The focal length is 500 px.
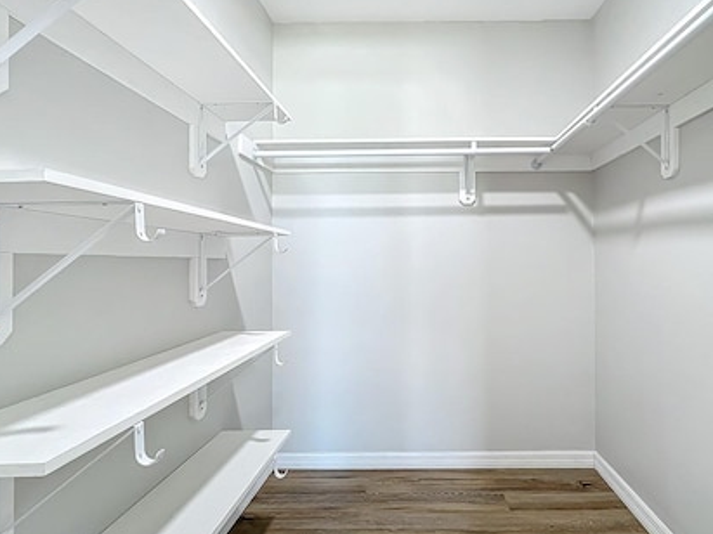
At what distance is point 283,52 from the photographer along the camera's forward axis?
2743 millimetres

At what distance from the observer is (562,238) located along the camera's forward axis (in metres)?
2.59

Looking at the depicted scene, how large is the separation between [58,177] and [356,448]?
2.31 meters

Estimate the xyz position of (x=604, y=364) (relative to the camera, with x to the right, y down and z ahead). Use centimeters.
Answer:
(128, 50, 245)

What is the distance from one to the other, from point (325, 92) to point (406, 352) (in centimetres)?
148

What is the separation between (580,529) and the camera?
2019mm

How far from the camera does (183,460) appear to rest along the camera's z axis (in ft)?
5.94

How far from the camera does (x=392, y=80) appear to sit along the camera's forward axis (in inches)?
105

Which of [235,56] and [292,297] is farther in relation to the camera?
[292,297]

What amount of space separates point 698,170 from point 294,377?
6.96ft

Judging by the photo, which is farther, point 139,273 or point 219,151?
point 219,151

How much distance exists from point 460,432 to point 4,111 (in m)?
2.37

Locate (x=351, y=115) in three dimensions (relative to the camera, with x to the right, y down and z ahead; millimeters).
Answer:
(-15, -828, 2700)

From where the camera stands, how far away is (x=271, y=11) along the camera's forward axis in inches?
103

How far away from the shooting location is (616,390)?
2.30 metres

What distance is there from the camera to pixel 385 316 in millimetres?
2700

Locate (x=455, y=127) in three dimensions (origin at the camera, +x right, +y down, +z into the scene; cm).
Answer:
(55, -76, 264)

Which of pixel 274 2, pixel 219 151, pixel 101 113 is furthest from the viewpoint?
pixel 274 2

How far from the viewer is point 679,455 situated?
1729 millimetres

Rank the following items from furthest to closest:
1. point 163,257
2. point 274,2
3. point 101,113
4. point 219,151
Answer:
point 274,2, point 219,151, point 163,257, point 101,113

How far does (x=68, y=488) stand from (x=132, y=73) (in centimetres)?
106

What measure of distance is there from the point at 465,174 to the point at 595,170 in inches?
27.9

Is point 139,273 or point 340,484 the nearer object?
point 139,273
